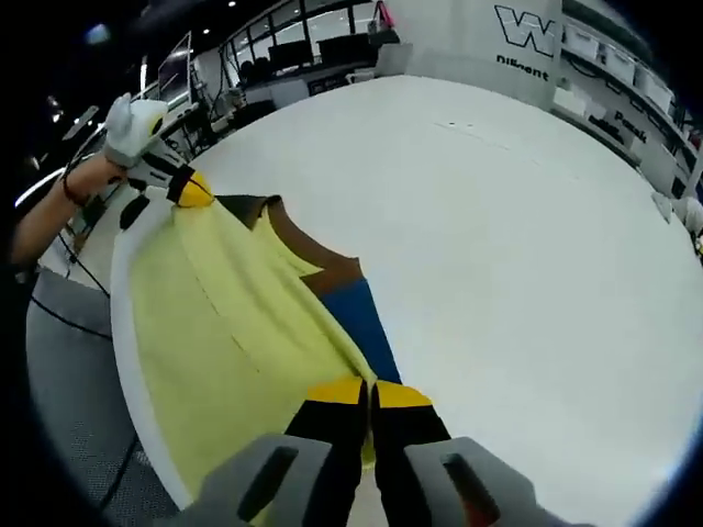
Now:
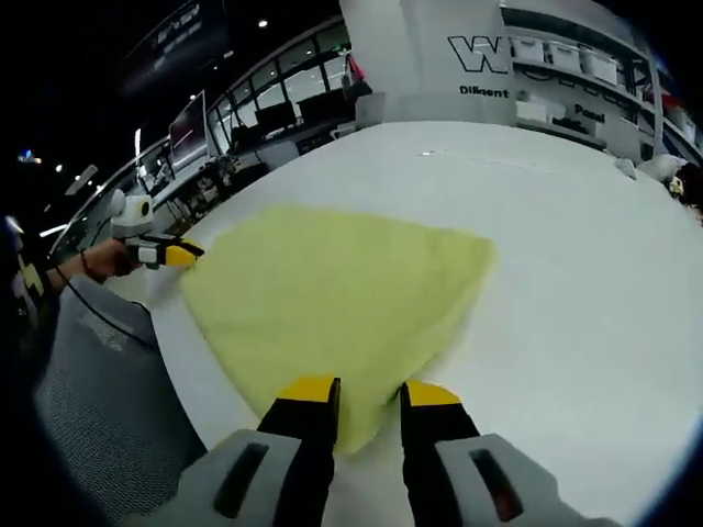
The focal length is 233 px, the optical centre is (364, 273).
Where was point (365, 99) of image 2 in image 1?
[390, 47]
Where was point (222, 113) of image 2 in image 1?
[237, 47]
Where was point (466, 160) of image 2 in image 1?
[493, 147]
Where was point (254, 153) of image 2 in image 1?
[262, 88]
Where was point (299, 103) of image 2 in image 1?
[319, 42]
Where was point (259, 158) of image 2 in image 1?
[267, 95]
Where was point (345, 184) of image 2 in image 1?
[328, 154]
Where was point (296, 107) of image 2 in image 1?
[315, 45]
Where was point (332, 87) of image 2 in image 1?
[357, 31]
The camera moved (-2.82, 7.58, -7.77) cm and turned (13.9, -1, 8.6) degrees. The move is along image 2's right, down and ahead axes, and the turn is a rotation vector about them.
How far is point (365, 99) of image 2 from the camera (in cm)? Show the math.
Same point in image 1: (390, 47)
Lens distortion: too large to triangulate
Depth by eye ≈ 183.8 cm
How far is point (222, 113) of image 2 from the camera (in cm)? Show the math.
Same point in image 1: (237, 47)
Lens distortion: too large to triangulate
Depth by eye ≈ 397.3 cm
